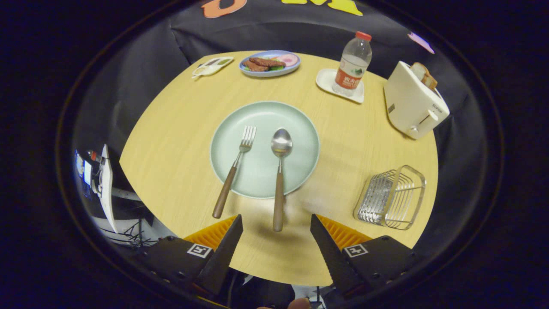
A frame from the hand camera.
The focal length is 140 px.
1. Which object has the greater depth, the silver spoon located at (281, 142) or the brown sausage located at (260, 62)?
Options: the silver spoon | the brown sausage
the brown sausage
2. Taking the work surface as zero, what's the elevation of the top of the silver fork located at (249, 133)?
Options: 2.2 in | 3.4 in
2.2 in
